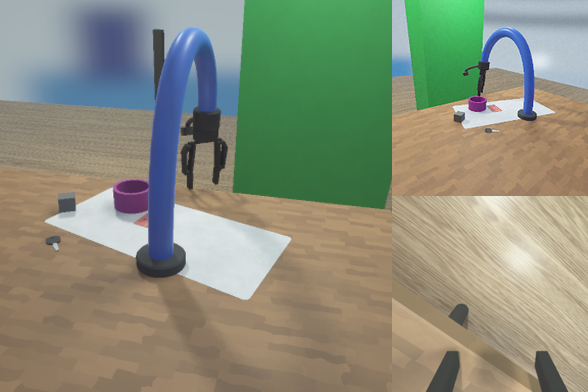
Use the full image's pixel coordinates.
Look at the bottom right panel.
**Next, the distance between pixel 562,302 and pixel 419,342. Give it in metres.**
0.968

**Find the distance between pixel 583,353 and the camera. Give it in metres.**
1.042

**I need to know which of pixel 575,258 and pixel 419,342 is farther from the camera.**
pixel 575,258

